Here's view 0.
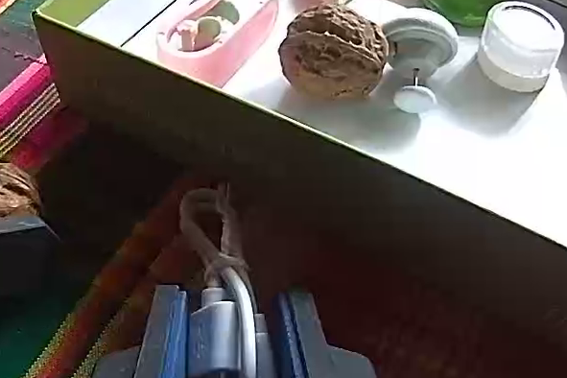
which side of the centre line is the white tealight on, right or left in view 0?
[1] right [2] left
[1]
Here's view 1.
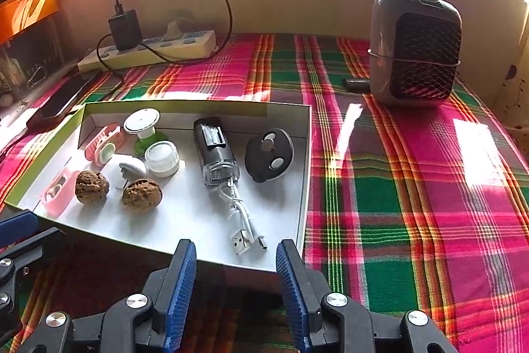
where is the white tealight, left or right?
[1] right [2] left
[2]
